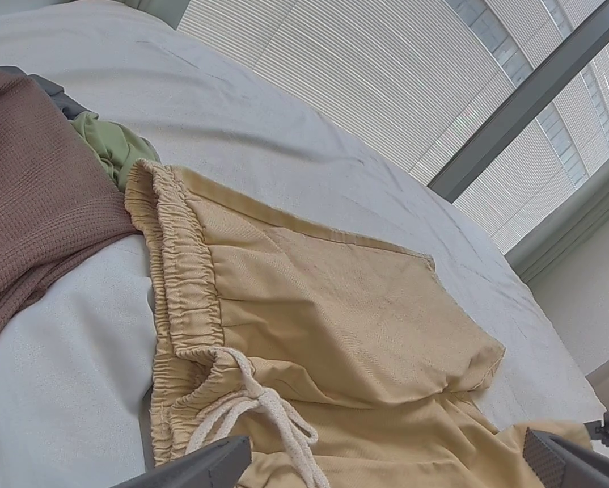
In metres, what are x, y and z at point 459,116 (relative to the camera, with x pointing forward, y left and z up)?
(1.192, -0.676, 0.620)

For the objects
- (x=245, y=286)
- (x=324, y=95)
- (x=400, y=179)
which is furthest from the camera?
(x=324, y=95)

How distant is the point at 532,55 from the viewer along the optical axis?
0.99 meters

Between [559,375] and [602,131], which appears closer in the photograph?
[559,375]

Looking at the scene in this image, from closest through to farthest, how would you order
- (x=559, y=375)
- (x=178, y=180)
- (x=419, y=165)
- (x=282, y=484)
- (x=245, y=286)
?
(x=282, y=484) → (x=245, y=286) → (x=178, y=180) → (x=559, y=375) → (x=419, y=165)

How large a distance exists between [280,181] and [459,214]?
1.09 meters

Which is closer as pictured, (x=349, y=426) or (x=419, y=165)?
(x=349, y=426)

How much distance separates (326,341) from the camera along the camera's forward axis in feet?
0.58

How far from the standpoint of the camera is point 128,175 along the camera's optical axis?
20.4cm

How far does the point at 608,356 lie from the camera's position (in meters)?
1.03

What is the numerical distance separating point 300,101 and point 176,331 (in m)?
0.95

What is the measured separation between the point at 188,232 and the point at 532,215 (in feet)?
6.17

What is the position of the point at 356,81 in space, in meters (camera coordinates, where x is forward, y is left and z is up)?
(1.090, -0.178, 0.644)

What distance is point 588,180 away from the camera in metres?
1.16

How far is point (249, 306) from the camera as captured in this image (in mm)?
172

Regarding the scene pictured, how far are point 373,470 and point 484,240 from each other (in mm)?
1308

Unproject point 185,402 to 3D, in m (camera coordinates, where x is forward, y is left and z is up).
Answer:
(0.124, 0.060, -0.071)

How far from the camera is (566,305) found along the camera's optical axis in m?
1.34

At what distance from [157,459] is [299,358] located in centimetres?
9.8

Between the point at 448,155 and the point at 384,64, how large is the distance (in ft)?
1.81

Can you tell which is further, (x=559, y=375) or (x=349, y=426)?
(x=559, y=375)

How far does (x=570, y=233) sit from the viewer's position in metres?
1.31

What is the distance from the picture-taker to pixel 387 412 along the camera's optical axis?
0.19 meters
